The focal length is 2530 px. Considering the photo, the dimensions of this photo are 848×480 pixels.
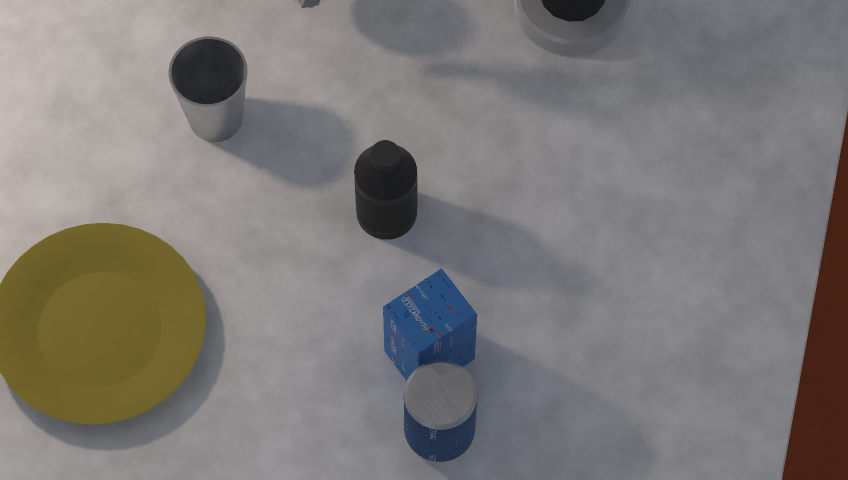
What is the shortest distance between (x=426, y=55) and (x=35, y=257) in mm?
488

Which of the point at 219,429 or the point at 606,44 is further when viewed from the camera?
the point at 606,44

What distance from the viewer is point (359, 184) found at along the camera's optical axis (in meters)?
2.63

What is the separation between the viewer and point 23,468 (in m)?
2.62

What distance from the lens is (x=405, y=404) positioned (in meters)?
2.53

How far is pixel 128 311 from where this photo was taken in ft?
8.80

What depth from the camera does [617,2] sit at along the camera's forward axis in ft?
9.18

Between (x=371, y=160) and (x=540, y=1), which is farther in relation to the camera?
(x=540, y=1)

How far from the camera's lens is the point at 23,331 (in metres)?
2.67

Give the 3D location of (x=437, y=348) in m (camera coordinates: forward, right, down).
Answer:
(2.557, 0.014, 0.110)

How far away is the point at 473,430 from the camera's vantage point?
2.60m

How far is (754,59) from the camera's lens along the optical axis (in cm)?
280.9

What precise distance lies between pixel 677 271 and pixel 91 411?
639mm

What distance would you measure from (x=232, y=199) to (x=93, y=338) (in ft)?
0.71

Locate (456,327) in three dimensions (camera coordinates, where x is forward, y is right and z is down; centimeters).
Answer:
(254.3, 3.3, 8.8)

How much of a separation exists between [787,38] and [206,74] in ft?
2.13
